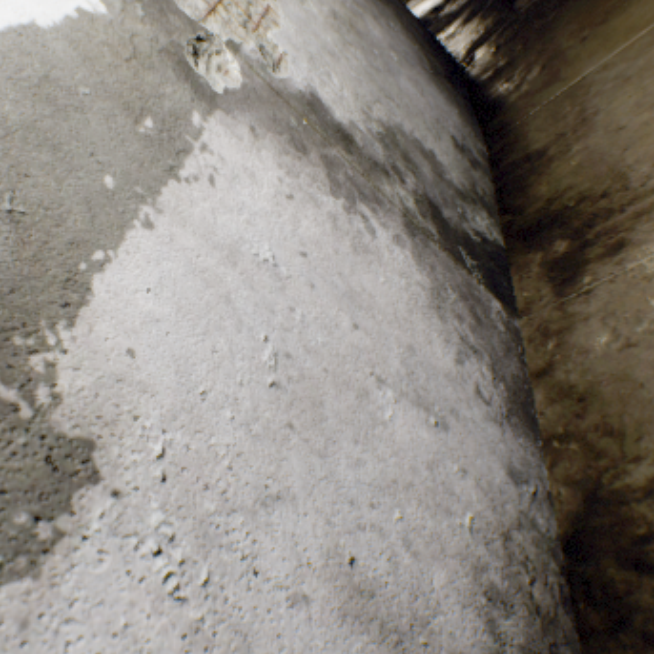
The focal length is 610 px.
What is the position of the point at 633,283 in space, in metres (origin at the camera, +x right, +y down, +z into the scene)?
(0.88, -0.14, 1.97)

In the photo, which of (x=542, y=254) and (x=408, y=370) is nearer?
(x=408, y=370)

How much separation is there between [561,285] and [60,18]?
1738mm

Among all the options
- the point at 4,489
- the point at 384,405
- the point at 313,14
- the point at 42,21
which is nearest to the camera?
the point at 4,489

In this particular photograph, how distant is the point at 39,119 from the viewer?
950 mm

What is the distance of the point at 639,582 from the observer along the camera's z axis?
58.8 inches

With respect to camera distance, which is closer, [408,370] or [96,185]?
[96,185]

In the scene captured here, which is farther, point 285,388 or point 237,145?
point 237,145

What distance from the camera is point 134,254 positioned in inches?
39.4

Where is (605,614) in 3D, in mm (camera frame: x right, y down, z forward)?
(576, 607, 1504)

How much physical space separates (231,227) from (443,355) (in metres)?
0.72

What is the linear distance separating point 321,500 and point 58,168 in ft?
2.36

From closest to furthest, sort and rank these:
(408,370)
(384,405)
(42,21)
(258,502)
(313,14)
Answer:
1. (258,502)
2. (42,21)
3. (384,405)
4. (408,370)
5. (313,14)

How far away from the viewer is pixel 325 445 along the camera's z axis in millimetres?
1166

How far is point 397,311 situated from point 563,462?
2.00 feet

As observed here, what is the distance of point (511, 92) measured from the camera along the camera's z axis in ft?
10.6

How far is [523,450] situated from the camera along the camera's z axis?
1.76 meters

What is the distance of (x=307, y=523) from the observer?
104 centimetres

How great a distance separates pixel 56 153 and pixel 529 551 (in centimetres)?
133

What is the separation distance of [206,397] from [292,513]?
0.23m

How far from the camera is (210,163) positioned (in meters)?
1.29

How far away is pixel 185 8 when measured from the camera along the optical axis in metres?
1.52

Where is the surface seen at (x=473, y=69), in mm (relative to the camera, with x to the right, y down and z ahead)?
(861, -1571, 3757)
